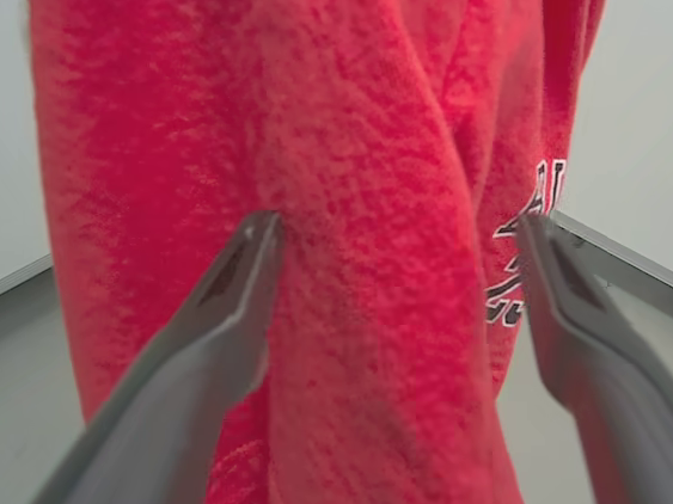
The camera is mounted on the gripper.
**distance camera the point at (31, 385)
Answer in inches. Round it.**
I'd say 24 inches.

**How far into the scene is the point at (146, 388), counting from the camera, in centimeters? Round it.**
It's about 8 centimeters away.

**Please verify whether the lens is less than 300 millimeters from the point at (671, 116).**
no

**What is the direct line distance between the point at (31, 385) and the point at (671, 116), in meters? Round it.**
roughly 0.68 meters

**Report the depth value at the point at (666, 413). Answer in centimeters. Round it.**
7 centimeters or so.

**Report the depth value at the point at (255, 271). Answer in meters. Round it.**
Somewhere near 0.10 meters.

